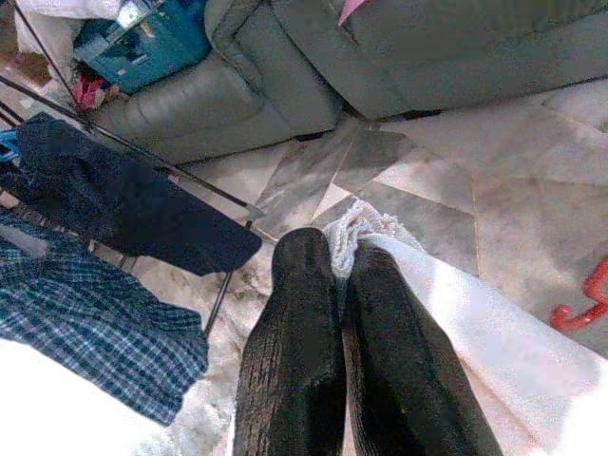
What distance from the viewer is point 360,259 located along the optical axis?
0.082m

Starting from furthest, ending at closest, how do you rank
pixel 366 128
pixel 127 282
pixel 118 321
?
1. pixel 366 128
2. pixel 127 282
3. pixel 118 321

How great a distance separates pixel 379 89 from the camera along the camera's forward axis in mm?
1048

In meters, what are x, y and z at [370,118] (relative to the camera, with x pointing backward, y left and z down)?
(-1.178, -0.188, -0.333)

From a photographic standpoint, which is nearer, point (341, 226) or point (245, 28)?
point (341, 226)

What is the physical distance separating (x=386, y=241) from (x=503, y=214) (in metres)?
0.848

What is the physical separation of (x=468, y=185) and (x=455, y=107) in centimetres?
23.5

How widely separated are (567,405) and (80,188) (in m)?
0.602

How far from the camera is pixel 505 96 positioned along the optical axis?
93.4 centimetres

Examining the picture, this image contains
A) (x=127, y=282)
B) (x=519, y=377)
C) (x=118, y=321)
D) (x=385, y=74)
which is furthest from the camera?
(x=385, y=74)

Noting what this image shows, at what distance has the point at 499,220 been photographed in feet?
2.742

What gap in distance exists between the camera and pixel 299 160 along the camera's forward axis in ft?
4.480

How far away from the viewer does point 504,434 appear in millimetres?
85

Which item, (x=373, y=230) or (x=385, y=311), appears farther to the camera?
(x=373, y=230)

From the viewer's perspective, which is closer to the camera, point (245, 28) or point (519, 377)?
point (519, 377)

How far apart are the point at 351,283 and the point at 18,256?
609 millimetres

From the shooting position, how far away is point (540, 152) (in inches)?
34.07

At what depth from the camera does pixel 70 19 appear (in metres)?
1.198

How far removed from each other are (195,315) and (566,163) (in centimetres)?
83.7

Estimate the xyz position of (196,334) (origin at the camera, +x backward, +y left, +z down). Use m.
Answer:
(-0.675, 0.198, 0.190)

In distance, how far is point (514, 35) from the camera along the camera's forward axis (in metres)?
0.778

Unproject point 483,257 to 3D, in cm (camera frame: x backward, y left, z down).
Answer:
(-81.3, -37.0, 6.6)

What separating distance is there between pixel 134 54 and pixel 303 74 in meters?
0.612
